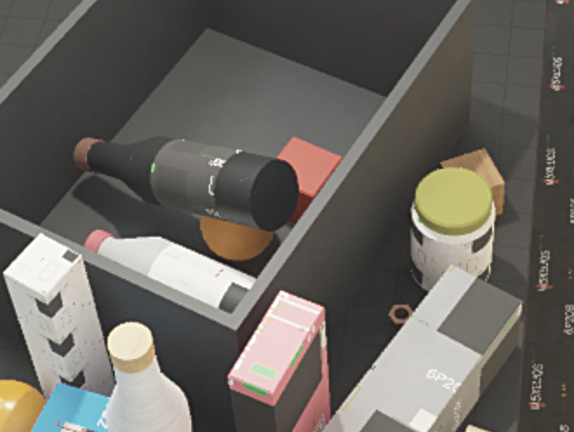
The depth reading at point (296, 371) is 1.11 m.
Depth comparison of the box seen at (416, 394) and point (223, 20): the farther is point (223, 20).
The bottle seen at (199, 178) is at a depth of 1.26 m.
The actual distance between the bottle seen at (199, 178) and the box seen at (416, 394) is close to 0.25 m.
